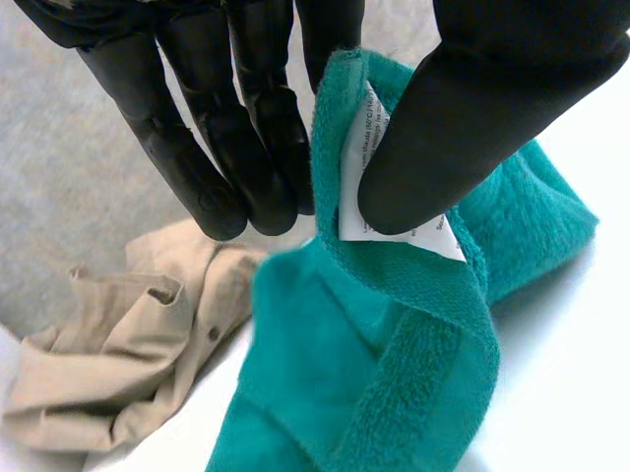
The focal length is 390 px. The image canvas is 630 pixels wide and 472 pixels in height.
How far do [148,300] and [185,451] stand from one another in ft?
0.47

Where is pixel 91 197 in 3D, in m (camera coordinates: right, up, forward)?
(-0.309, 0.058, 0.527)

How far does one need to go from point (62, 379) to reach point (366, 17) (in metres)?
0.65

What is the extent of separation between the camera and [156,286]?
15.28 inches

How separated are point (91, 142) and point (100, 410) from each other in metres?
0.34

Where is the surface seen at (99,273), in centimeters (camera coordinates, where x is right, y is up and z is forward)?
(-30.9, -5.0, 54.9)

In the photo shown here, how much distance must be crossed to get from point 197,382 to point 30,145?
1.224 ft

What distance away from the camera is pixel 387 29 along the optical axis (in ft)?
2.11

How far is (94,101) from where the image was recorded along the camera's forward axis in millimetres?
508

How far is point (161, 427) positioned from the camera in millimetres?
393

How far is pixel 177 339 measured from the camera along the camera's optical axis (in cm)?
40.5

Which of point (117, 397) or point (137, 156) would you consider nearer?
point (117, 397)

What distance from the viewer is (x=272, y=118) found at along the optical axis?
5.30 inches

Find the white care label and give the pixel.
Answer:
(354, 188)

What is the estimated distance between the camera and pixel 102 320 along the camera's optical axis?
40.3cm

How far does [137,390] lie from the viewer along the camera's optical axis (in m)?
0.40
